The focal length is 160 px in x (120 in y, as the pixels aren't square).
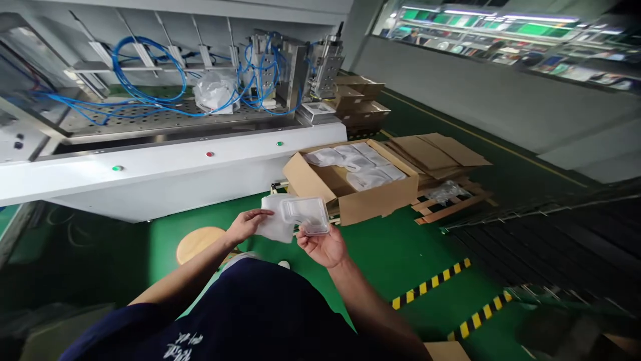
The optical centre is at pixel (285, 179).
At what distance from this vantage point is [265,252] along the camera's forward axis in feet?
4.427

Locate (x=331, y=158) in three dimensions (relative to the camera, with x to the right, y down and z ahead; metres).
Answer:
(0.233, -0.137, 0.790)

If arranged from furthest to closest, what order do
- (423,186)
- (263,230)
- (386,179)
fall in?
(423,186) > (386,179) > (263,230)

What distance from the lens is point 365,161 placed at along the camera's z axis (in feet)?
2.674

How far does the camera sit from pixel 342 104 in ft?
6.561

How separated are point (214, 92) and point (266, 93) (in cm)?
26.5

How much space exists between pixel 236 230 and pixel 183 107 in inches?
37.73

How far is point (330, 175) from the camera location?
72.7 centimetres

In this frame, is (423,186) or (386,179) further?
(423,186)

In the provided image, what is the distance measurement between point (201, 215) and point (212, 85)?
1.405 m

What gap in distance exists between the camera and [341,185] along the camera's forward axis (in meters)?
0.699

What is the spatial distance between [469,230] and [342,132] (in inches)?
68.97

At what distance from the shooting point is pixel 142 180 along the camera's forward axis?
2.370 feet

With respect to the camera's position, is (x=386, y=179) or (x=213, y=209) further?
(x=213, y=209)

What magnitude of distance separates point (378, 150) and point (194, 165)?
3.214 ft

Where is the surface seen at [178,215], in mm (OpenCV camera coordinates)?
(-1018, 462, 1511)

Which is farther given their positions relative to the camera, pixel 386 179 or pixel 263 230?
pixel 386 179

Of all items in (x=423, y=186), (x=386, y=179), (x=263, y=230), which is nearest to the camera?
(x=263, y=230)

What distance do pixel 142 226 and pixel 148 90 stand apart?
1506 millimetres

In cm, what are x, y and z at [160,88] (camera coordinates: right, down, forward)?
(-75.3, -73.1, 95.3)

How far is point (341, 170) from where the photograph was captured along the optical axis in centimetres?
81.3

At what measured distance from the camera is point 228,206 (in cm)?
162.5

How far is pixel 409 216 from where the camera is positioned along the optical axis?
6.157 ft
